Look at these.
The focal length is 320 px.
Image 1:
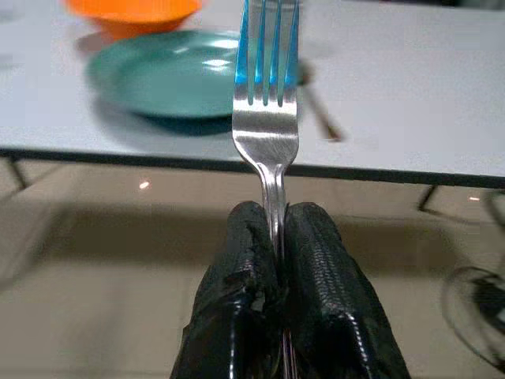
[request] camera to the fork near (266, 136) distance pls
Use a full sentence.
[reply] The fork near (266, 136) sits 4.6 inches from the camera.
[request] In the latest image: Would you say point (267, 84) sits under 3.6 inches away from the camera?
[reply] nope
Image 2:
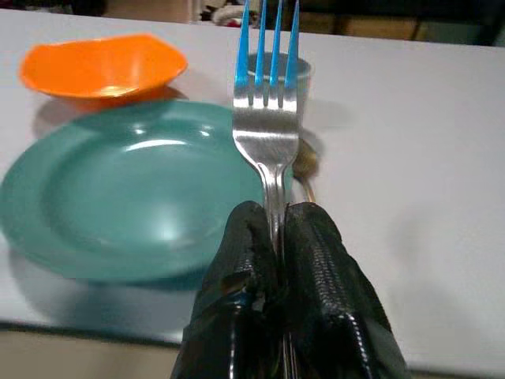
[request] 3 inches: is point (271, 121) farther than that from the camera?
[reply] yep
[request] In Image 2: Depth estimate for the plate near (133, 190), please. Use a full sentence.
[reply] The distance from the camera to the plate near (133, 190) comes out to 10.6 inches.
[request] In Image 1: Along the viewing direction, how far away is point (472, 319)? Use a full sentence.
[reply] From the lens, point (472, 319) is about 36.9 inches away.
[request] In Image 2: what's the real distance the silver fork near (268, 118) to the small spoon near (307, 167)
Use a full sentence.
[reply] Between the silver fork near (268, 118) and the small spoon near (307, 167), the distance is 7.4 inches.
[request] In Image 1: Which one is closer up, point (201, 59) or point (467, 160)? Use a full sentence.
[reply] Of point (201, 59) and point (467, 160), the lower depth value goes to point (467, 160).
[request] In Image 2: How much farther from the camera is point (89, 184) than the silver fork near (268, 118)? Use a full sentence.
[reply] Depth-wise, point (89, 184) exceeds the silver fork near (268, 118) by 5.7 inches.
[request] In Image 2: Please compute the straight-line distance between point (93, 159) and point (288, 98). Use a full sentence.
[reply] The vector from point (93, 159) to point (288, 98) has a length of 8.7 inches.
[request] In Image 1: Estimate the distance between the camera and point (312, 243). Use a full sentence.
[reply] The depth at point (312, 243) is 2.8 inches.
